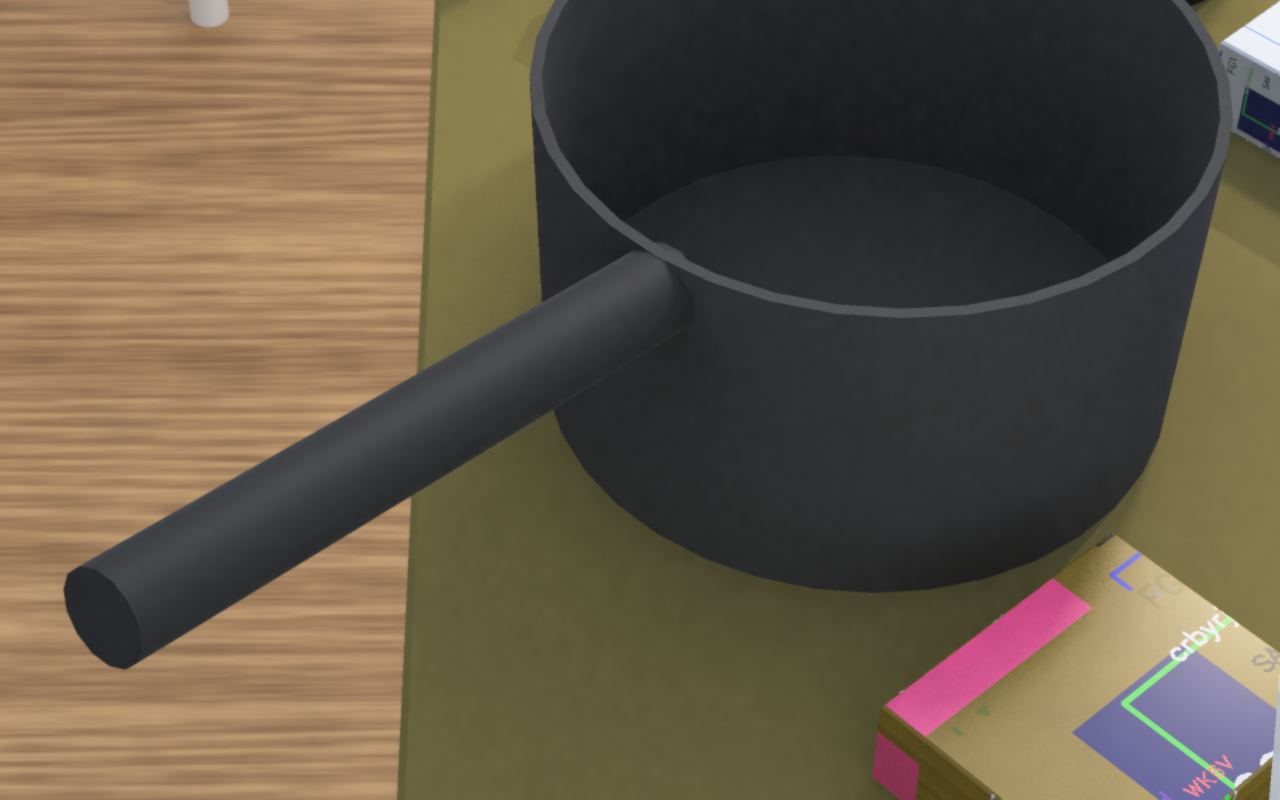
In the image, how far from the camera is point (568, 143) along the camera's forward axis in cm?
74.8

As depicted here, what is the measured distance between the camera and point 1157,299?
0.675 meters

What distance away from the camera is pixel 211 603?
0.555m

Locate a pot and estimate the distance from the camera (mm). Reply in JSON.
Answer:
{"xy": [766, 383], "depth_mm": 661}

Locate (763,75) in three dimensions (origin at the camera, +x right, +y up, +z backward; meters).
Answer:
(0.034, 0.090, -0.796)

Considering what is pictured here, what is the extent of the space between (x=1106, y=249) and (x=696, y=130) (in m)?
0.117

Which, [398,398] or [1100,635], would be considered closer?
[398,398]

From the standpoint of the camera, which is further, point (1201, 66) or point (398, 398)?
point (1201, 66)

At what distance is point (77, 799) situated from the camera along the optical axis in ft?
5.386

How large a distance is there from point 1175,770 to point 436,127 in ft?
1.016

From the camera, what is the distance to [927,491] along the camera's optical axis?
0.682 m

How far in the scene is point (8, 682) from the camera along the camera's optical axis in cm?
170.2

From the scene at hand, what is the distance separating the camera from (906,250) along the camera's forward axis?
2.596 ft

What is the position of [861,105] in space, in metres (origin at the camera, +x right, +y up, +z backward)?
(0.062, 0.082, -0.807)

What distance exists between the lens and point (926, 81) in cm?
79.8

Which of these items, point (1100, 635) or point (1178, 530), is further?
point (1178, 530)

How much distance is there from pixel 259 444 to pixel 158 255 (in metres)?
0.199

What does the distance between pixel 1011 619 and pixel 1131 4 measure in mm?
173
